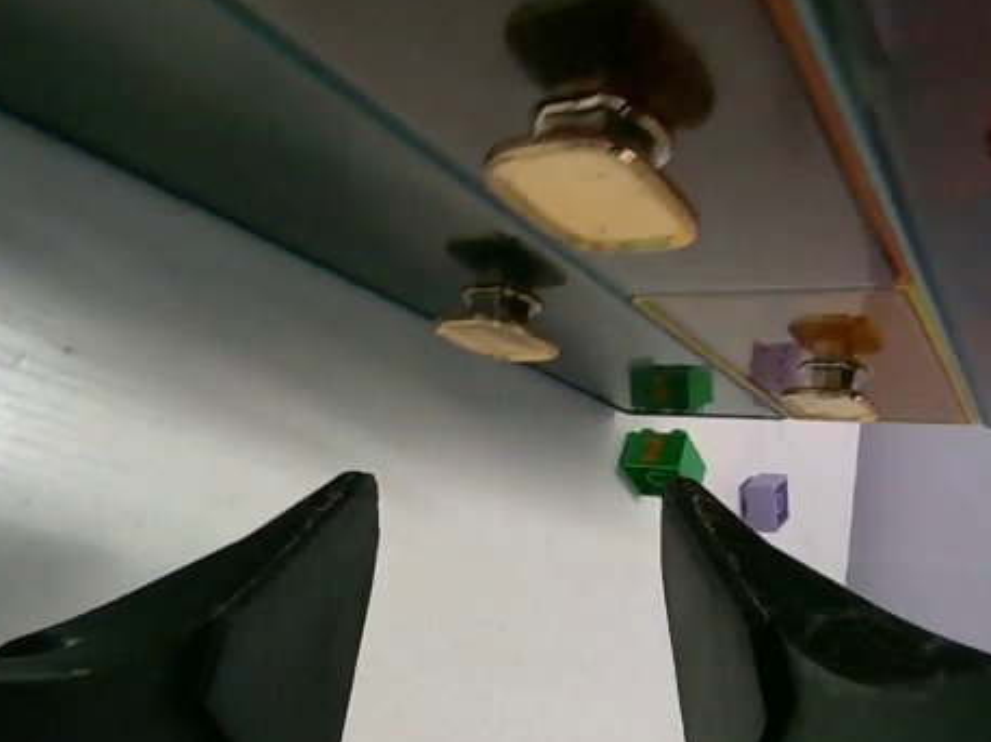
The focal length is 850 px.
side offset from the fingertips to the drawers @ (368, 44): left 2.1 cm
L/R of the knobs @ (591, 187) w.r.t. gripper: right
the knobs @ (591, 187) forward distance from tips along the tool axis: 2.7 cm
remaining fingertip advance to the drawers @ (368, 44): 3.8 cm
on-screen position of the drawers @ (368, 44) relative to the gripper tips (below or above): above
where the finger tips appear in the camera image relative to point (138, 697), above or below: above
